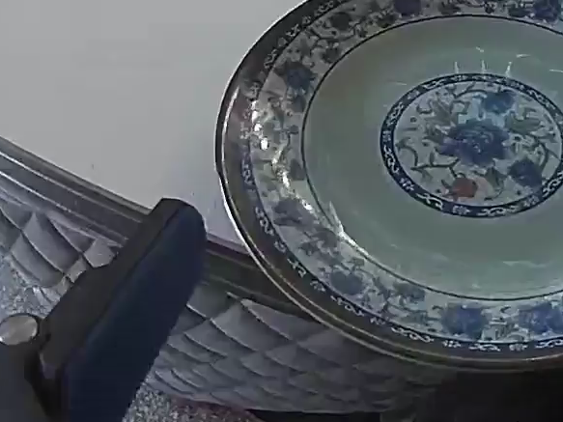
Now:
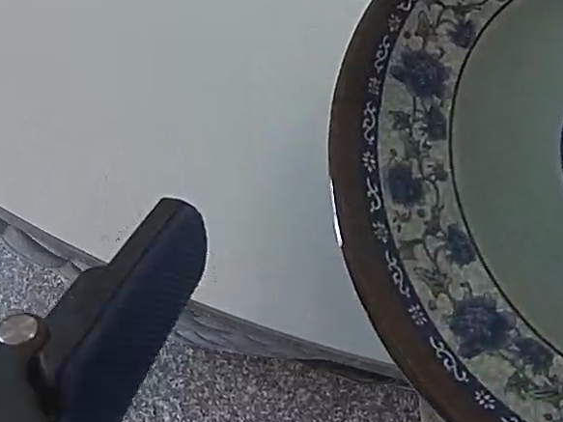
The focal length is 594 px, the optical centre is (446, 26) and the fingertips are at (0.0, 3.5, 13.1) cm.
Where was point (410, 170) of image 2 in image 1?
[274, 126]
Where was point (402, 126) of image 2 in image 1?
[274, 100]
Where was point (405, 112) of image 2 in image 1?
[278, 93]
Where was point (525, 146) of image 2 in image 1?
[358, 123]
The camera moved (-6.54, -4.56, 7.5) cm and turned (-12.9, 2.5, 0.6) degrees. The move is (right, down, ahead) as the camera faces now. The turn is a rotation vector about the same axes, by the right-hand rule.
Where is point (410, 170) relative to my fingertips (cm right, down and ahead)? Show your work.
Match in image 1: (274, 126)
Lens distortion: small
Corrected for the turn = (274, 126) rotated by (12.9, -2.5, -0.6) degrees = (248, -6)
Disparity in y = -6 − 170 = -176 px
Pixels from centre = -6 − 26 = -32 px
Depth = (focal length × move down − pixels from centre × move ahead) ÷ disparity = (594 × (-4.56) − (-32) × 7.5) ÷ (-176) = (-2708.64 − (-240)) ÷ (-176) = -2468.64 ÷ (-176) = 14.0 cm
Right of the camera = (x − centre x) × depth ÷ focal length = (410 − 446) × 14.0 ÷ 594 = -0.8 cm
Down from the camera = (y − centre y) × depth ÷ focal length = (170 − 26) × 14.0 ÷ 594 = 3.4 cm
From the fingertips = (right, down, depth) − fingertips = (-0.8, 3.4, 14.0) − (0.0, 3.5, 13.1) = (-0.8, -0.1, 0.9) cm
Would the fingertips close on that exact spot? maybe
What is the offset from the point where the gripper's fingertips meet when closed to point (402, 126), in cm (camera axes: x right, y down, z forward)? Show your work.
Match in image 1: (274, 100)
Lens distortion: small
Corrected for the turn = (274, 100) rotated by (12.9, -2.5, -0.6) degrees = (246, -32)
Disparity in y = -32 − 126 = -158 px
Pixels from centre = -32 − 26 = -58 px
Depth = (focal length × move down − pixels from centre × move ahead) ÷ disparity = (594 × (-4.56) − (-58) × 7.5) ÷ (-158) = (-2708.64 − (-435)) ÷ (-158) = -2273.64 ÷ (-158) = 14.4 cm
Right of the camera = (x − centre x) × depth ÷ focal length = (402 − 446) × 14.4 ÷ 594 = -1.1 cm
Down from the camera = (y − centre y) × depth ÷ focal length = (126 − 26) × 14.4 ÷ 594 = 2.4 cm
From the fingertips = (right, down, depth) − fingertips = (-1.1, 2.4, 14.4) − (0.0, 3.5, 13.1) = (-1.1, -1.1, 1.3) cm
Would the fingertips close on that exact spot? no
